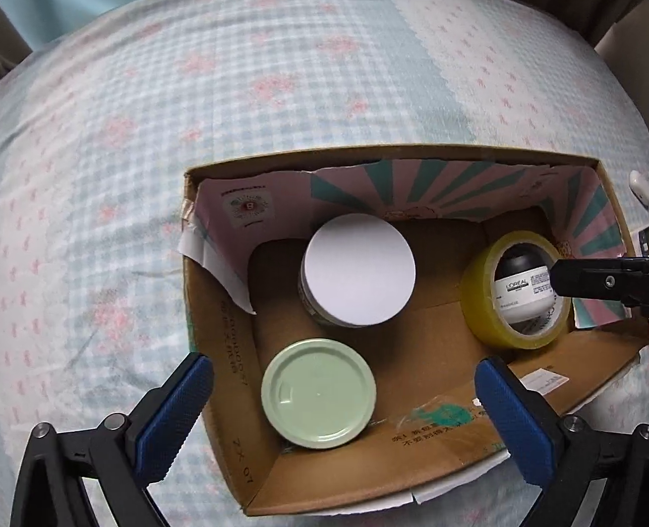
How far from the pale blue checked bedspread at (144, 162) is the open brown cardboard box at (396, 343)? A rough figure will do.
Around 283 mm.

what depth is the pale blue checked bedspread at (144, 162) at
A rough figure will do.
Around 256 mm.

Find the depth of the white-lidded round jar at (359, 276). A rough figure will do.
Around 176 mm.

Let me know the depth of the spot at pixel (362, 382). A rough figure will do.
Around 172 mm.

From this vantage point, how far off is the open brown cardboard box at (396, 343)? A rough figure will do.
Around 220 mm.

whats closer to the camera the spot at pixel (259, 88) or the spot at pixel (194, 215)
The spot at pixel (194, 215).

